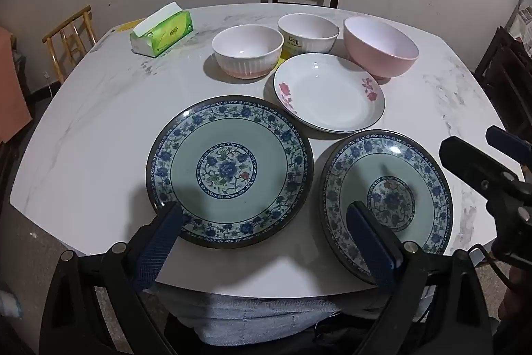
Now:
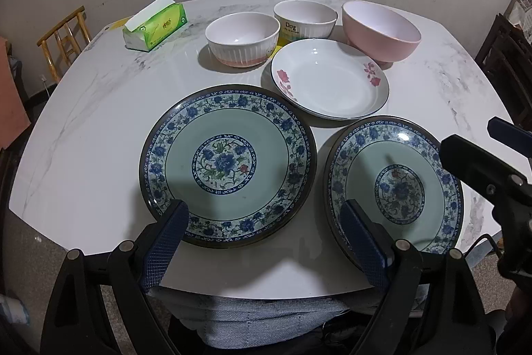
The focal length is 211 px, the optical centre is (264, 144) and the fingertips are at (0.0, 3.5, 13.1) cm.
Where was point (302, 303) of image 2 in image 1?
[296, 303]
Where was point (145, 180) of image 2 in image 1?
[151, 183]
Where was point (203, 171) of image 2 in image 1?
[207, 176]
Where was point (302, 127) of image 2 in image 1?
[301, 139]
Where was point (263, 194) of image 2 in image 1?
[262, 200]
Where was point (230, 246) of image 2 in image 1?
[230, 247]
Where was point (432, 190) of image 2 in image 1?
[422, 200]
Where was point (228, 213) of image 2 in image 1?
[229, 216]
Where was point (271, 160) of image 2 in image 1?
[271, 168]
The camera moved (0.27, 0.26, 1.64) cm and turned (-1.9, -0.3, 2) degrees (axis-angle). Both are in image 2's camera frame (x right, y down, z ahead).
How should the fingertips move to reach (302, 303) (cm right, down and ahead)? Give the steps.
In image 1: (296, 303)
Lens distortion: large, but it has little effect on this depth
With the camera's turn undone = (296, 303) rotated by (1.9, 0.3, -2) degrees = (302, 291)
Parallax in y = 291 - 303 = -12 px
Pixels from centre = 291 - 144 = 147 px
Depth = (focal length * move down - pixels from centre * move ahead) / parallax = (211 * 0.26 - 147 * 1.64) / (-12) = (54.86 - 241.08) / (-12) = -186.22 / (-12) = 15.5 cm
Right of the camera ~ 3.6 cm
Down from the camera ~ 15.0 cm
From the fingertips = (right, down, depth) - fingertips = (3.6, 15.0, 15.5) - (0.0, 3.5, 13.1) = (3.6, 11.5, 2.4) cm
Is that point where the fingertips would close? no
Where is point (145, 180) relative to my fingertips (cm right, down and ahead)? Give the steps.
In image 1: (151, 183)
Lens distortion: too large to triangulate
Estimated depth ~ 20.1 cm
Right of the camera ~ -12.9 cm
Down from the camera ~ 4.0 cm
From the fingertips = (right, down, depth) - fingertips = (-12.9, 4.0, 20.1) - (0.0, 3.5, 13.1) = (-12.9, 0.5, 7.0) cm
Is that point where the fingertips would close? no
